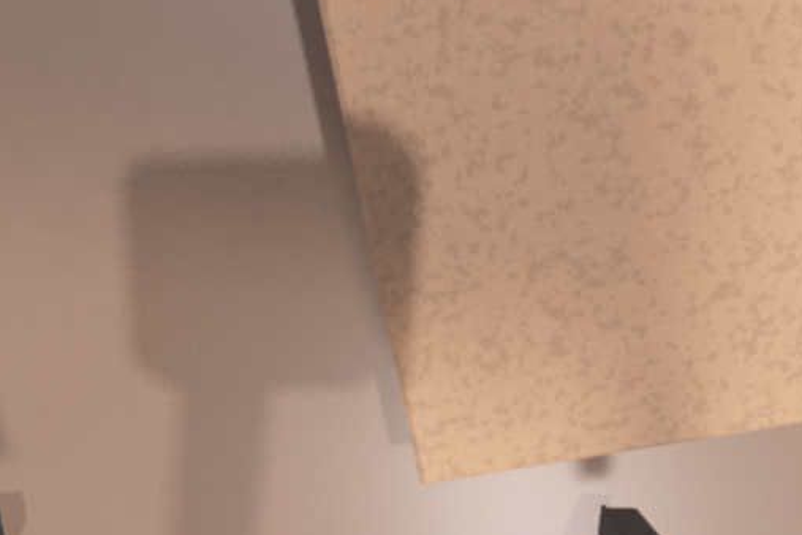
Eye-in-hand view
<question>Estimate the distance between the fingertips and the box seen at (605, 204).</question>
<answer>Roughly 7.1 cm.</answer>
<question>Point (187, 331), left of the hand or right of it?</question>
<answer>Left.</answer>
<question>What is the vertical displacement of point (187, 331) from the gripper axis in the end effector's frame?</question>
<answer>3.0 cm up.</answer>
